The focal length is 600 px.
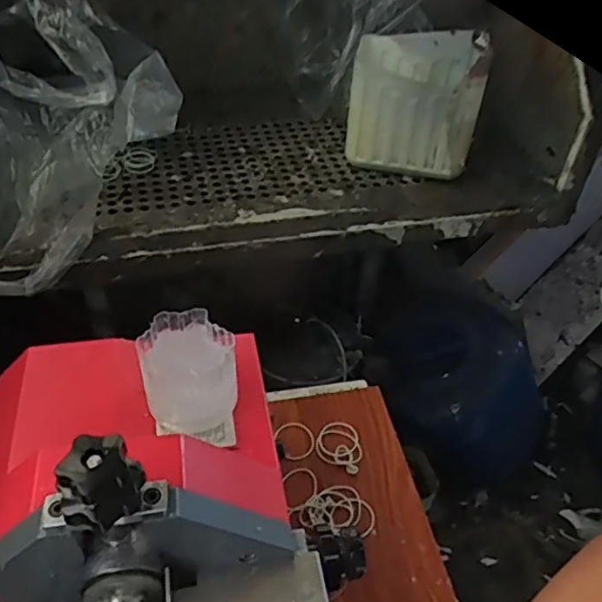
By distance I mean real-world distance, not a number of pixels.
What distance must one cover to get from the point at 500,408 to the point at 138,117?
100.3cm

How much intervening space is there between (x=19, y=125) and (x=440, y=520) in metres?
1.228

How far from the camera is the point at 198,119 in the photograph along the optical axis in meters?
1.124

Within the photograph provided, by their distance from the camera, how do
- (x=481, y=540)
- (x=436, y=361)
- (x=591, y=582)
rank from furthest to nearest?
(x=481, y=540), (x=436, y=361), (x=591, y=582)

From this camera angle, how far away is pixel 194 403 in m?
0.472

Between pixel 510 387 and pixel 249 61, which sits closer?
pixel 249 61

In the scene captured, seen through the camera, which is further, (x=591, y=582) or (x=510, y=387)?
(x=510, y=387)

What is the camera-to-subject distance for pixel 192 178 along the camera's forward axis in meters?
0.972

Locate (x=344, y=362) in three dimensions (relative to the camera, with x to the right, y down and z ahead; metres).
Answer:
(0.091, 0.130, 1.267)

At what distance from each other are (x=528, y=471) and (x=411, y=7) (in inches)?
44.58

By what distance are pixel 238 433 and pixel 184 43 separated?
845mm

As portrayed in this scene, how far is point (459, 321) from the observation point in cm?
124.0

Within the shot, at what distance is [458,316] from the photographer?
1.243m

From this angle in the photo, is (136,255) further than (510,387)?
No

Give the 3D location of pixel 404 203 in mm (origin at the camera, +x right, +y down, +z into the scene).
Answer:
(164, -154, 955)

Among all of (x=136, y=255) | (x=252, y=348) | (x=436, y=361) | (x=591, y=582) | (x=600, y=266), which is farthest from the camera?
(x=600, y=266)

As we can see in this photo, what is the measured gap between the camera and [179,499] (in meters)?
0.370

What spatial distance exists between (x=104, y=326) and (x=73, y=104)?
0.567 metres

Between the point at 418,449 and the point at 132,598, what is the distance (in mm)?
1076

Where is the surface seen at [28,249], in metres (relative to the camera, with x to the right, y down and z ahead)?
(-0.365, -0.069, 0.809)

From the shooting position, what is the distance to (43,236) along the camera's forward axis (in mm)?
817

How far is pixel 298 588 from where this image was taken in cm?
41.0

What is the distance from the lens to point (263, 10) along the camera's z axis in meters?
1.116
